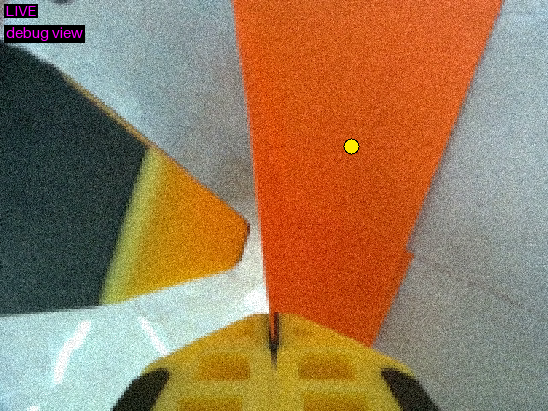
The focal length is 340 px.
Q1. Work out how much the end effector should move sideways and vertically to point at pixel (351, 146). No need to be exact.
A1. Just 0.03 meters to the right and 0.04 meters up.

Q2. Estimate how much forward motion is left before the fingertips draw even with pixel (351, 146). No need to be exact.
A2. I'd say 0.05 meters.

